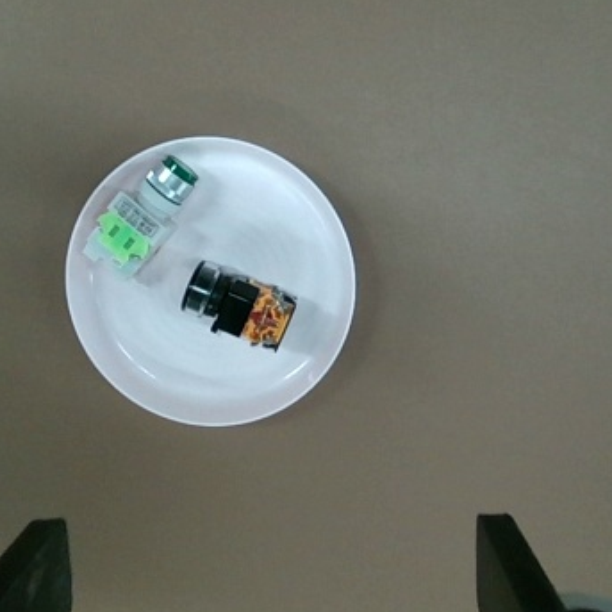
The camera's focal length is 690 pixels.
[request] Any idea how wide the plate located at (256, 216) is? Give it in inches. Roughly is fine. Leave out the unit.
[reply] 7
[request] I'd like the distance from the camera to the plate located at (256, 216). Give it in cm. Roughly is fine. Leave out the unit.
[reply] 44
